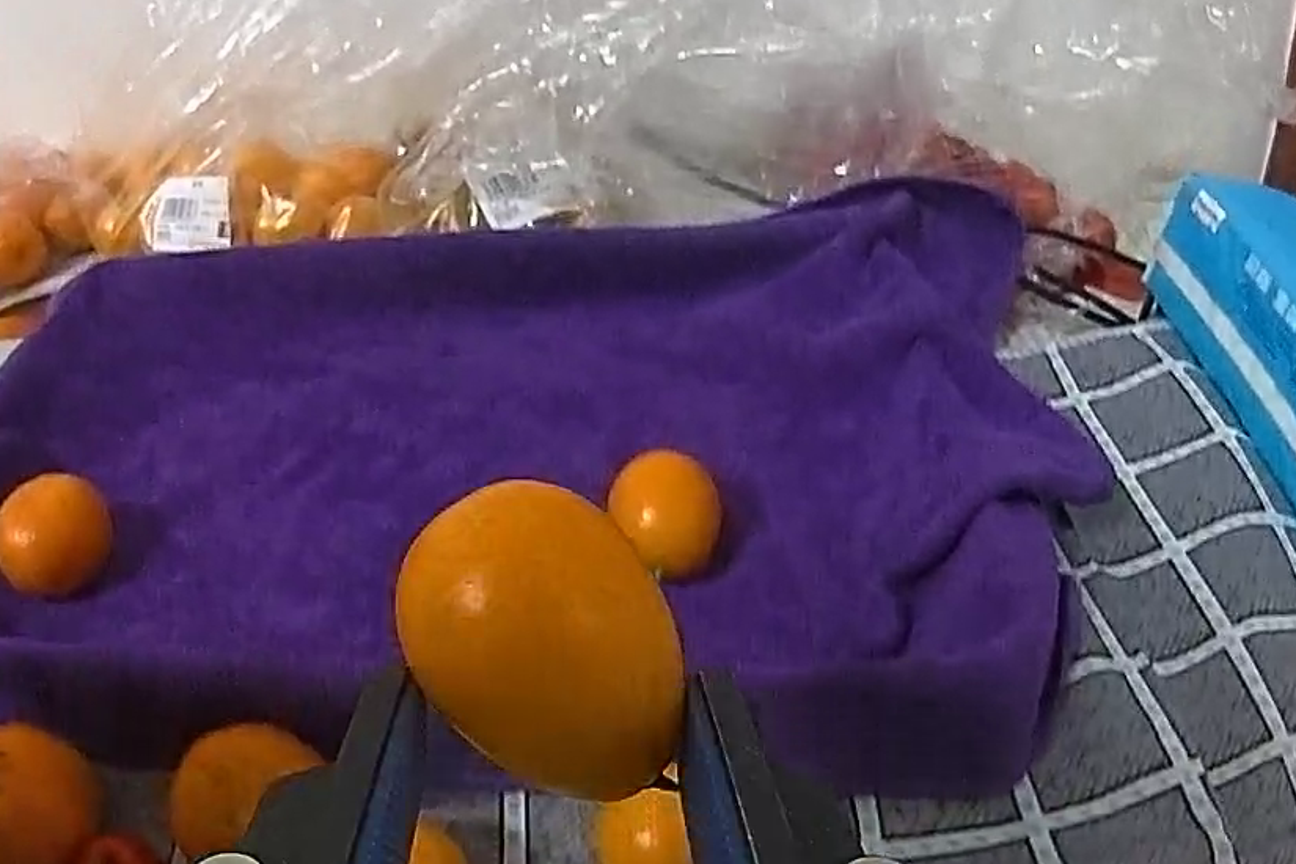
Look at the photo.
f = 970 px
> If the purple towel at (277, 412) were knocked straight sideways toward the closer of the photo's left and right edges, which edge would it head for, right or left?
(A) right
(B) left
(B) left
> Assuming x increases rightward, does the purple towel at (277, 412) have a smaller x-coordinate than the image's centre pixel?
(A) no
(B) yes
(B) yes
